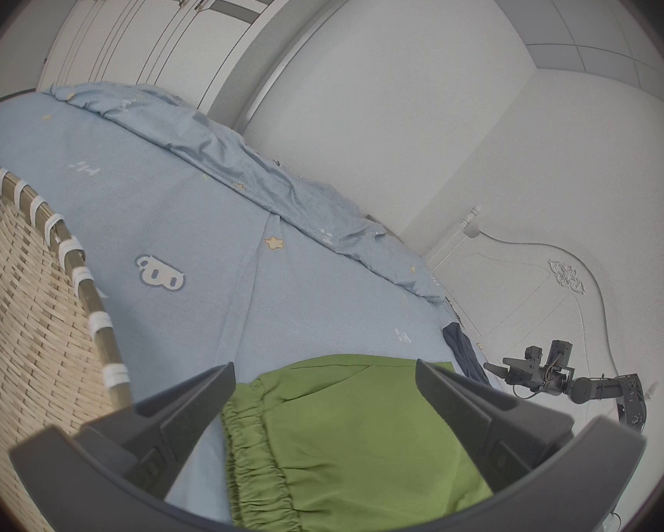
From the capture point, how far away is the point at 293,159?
4.230 feet

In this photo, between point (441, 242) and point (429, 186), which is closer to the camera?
point (441, 242)

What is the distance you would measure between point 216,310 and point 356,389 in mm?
155

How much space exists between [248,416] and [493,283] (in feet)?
3.92

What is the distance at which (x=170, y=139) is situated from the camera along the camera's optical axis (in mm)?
301

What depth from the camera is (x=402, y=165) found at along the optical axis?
1.43m

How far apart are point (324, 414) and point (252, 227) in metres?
0.28

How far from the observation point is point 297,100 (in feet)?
3.49

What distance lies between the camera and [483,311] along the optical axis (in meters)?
0.87

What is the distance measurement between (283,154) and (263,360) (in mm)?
1422

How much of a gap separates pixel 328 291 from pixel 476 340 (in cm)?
94.5

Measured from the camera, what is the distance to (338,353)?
0.23 m

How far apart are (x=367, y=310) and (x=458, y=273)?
100.7cm

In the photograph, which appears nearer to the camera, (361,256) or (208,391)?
(208,391)

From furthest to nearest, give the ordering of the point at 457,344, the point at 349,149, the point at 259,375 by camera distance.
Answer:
the point at 349,149
the point at 457,344
the point at 259,375

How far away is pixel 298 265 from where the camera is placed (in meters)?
0.32

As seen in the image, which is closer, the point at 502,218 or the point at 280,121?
the point at 502,218

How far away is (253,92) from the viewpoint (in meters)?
0.96

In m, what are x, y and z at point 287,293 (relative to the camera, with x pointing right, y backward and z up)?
(-0.057, -0.252, -0.036)

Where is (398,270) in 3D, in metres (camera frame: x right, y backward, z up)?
(0.213, -0.623, -0.015)

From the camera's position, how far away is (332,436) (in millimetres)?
126

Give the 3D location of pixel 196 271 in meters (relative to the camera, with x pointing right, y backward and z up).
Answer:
(-0.139, -0.178, -0.005)

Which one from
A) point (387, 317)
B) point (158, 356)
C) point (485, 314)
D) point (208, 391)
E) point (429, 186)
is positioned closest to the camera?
point (208, 391)
